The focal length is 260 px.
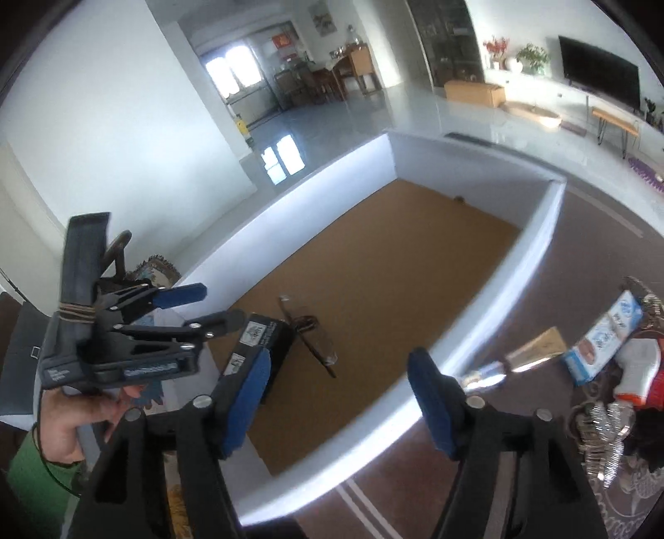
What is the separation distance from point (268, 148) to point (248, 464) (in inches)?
122.31

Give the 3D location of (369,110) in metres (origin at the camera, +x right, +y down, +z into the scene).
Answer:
(0.384, -2.044, 2.481)

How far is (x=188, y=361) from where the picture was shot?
11.9cm

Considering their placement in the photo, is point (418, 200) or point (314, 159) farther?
point (314, 159)

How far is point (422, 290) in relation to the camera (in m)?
0.26

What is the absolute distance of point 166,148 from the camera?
3.974ft

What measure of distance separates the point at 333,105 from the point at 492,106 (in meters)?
2.31

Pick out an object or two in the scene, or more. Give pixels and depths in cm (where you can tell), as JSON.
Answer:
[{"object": "gold tube", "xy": [527, 352], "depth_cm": 18.4}, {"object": "blue-and-white carton", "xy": [601, 344]}, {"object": "glasses", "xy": [311, 336]}, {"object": "white glove", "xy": [639, 369]}, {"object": "box", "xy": [266, 344]}]

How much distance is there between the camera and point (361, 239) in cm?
34.2

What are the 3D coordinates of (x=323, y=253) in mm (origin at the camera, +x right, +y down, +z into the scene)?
(-17, -42, 350)

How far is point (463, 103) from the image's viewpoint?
192.9 centimetres

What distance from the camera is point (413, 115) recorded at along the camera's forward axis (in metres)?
2.02

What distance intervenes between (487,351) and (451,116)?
2.47 metres

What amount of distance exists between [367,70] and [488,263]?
13.361 ft

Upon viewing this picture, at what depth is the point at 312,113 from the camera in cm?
314.3

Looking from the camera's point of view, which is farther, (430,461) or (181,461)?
(430,461)

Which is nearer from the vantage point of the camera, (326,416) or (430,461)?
(430,461)

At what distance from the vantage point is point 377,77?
9.504 feet
